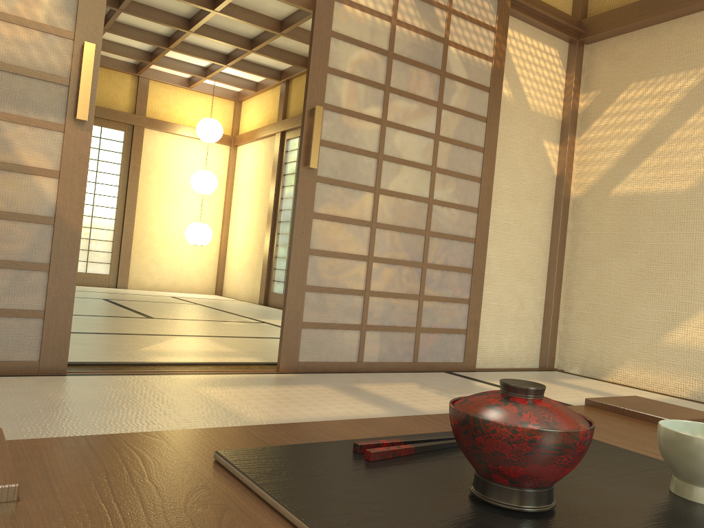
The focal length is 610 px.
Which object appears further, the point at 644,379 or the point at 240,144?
the point at 240,144

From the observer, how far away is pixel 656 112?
3.72 metres

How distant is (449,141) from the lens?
346cm

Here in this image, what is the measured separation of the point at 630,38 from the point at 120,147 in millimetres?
6539

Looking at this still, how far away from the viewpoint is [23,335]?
7.58ft

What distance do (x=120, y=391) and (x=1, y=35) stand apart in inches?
54.0

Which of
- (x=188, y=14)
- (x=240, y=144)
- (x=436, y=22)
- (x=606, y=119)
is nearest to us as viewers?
(x=436, y=22)

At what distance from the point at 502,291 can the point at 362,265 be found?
1.18 meters

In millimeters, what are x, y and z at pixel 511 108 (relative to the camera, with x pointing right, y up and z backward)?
(1014, 993, -3886)

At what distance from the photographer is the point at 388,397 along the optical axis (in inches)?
100

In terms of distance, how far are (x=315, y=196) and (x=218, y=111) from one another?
6513mm

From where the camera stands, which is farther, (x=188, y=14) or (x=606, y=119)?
(x=188, y=14)

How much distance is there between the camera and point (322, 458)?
19.1 inches

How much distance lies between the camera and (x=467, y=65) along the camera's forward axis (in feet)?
11.6

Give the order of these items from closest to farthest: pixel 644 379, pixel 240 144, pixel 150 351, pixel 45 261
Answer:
pixel 45 261, pixel 150 351, pixel 644 379, pixel 240 144

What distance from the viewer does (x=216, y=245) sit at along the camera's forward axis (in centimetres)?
903

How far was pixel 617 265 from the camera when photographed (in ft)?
12.6

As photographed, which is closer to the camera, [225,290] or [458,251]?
[458,251]

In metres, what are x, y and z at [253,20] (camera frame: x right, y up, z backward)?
(-0.99, 2.44, -6.12)

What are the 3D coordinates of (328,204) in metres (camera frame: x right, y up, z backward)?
(-0.11, 0.30, -3.04)

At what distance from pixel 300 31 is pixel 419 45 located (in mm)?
3456

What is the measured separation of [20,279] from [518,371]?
2.79 metres

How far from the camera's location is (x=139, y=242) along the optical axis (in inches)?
331
